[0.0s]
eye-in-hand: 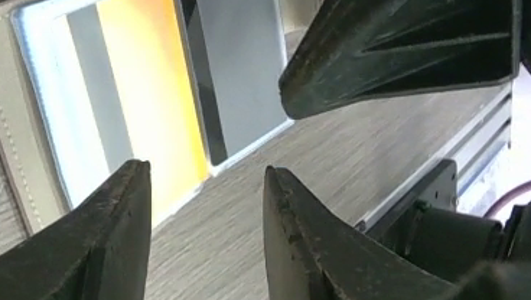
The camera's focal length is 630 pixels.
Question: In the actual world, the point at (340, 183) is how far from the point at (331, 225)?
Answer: 29 cm

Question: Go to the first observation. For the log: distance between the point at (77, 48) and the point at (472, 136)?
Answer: 49 cm

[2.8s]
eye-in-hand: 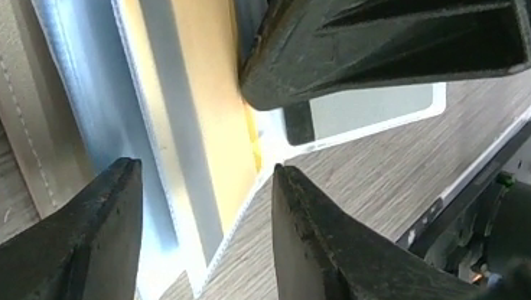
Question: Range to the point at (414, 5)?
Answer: 16 cm

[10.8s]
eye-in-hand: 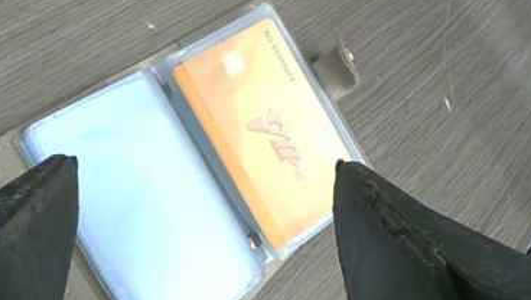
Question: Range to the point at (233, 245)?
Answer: 24 cm

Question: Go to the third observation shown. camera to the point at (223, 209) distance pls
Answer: 25 cm

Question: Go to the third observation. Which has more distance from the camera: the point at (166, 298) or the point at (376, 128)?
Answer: the point at (376, 128)

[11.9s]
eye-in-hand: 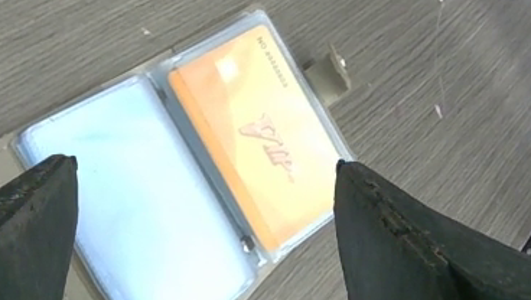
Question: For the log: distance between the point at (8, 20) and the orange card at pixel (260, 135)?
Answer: 11 cm

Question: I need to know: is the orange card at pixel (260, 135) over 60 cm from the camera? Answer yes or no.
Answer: no

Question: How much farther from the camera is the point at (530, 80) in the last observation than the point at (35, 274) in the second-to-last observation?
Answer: 32 cm

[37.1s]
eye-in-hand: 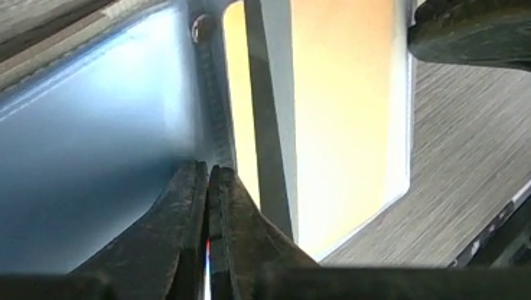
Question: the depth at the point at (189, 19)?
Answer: 13 cm

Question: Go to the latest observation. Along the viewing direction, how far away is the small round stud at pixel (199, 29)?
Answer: 13 cm

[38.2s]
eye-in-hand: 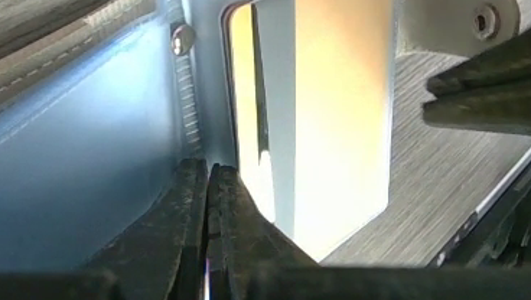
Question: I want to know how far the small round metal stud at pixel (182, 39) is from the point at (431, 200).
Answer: 19 cm

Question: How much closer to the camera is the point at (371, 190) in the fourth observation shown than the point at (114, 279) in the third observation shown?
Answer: 9 cm

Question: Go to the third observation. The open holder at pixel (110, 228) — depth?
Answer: 22 cm

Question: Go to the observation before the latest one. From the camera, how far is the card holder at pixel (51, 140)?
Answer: 12 cm

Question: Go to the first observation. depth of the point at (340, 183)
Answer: 39 cm

